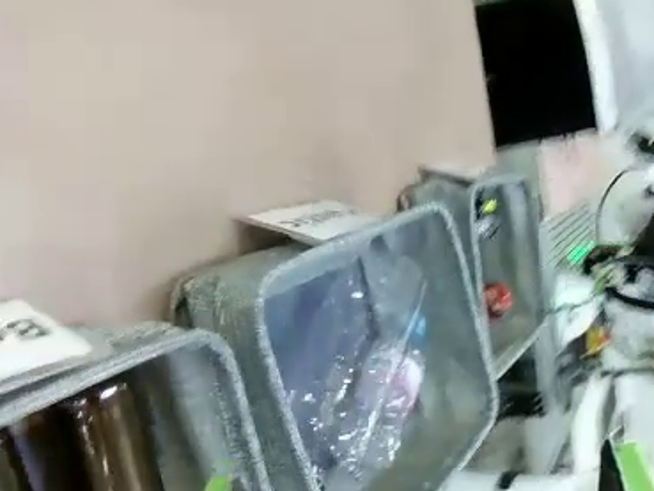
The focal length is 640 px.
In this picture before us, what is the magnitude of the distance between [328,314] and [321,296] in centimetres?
1.8

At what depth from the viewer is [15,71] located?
325 mm

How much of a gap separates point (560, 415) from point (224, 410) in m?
1.814

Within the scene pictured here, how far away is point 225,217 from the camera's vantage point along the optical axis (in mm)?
469

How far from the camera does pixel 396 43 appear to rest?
0.732 meters

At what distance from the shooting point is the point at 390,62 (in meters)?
0.716

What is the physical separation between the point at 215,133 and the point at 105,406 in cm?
23.0

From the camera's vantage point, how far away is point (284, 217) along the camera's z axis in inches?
19.40

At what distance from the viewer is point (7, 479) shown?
250 millimetres

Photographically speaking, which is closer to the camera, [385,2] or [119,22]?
[119,22]

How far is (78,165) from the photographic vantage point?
1.188 feet

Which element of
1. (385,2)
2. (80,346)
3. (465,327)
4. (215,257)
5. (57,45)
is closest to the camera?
(80,346)

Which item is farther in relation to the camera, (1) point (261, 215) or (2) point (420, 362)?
(2) point (420, 362)

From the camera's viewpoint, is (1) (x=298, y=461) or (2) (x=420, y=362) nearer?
(1) (x=298, y=461)

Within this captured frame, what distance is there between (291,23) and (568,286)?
1.635m

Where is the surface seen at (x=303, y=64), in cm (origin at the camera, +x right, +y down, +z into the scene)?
(-2.3, -16.4, 57.0)

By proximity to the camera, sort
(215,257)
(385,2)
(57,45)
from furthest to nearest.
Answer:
(385,2) → (215,257) → (57,45)

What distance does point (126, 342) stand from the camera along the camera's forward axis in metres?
0.308

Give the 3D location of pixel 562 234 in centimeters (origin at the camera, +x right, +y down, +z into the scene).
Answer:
(88.1, -5.0, 230.7)

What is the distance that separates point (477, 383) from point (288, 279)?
295 millimetres

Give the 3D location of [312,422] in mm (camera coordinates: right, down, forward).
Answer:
(-13, 149, 528)

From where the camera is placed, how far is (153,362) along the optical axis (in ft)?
1.134

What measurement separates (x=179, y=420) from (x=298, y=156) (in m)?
0.272
